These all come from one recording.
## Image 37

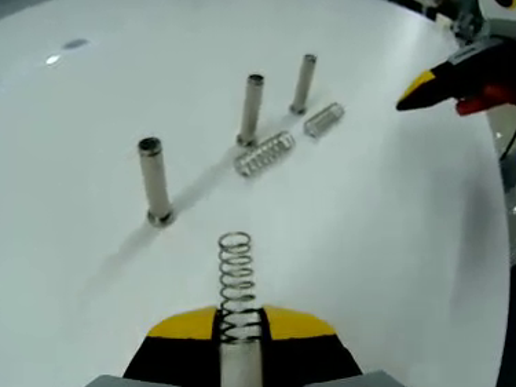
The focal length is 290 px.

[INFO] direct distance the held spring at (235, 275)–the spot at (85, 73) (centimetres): 29
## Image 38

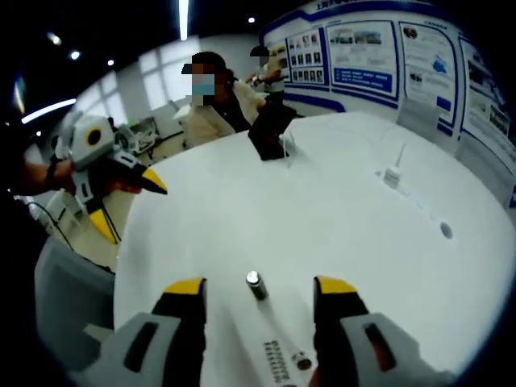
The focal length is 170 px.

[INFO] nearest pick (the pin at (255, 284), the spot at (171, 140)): pin at (255, 284)
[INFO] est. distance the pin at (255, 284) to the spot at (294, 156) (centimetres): 35
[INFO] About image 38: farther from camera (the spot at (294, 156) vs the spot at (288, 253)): spot at (294, 156)
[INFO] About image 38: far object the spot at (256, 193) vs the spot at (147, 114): spot at (147, 114)
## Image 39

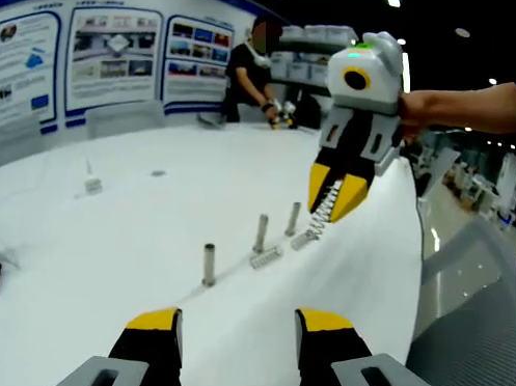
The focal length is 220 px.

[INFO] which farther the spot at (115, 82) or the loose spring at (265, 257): spot at (115, 82)
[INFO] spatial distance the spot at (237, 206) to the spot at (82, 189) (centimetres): 35
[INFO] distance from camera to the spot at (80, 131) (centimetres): 147
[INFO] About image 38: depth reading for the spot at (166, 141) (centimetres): 360
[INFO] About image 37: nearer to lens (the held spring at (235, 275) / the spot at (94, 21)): held spring at (235, 275)
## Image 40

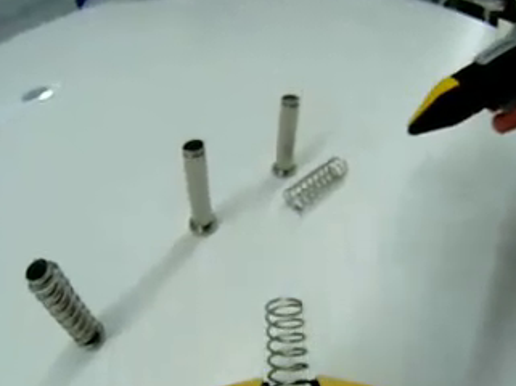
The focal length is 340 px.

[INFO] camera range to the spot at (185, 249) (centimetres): 19
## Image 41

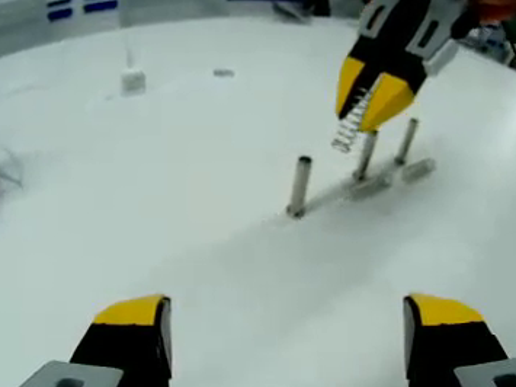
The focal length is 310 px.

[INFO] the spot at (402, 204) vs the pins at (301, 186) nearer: pins at (301, 186)
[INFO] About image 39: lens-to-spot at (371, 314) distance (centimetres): 22
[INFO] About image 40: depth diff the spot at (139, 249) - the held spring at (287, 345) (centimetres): 4
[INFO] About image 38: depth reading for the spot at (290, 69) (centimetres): 269
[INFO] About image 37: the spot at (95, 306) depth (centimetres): 13
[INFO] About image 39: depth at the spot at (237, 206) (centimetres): 42
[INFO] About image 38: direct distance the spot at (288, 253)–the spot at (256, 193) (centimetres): 14
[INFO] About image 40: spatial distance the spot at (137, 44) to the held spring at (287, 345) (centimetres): 49
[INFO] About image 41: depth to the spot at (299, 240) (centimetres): 25
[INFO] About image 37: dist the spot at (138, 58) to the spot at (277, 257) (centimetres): 30
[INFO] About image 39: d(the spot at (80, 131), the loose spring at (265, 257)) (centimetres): 210
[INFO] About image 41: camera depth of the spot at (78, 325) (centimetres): 17
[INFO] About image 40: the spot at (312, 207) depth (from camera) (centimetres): 22
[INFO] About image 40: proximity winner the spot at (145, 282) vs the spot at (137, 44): spot at (145, 282)
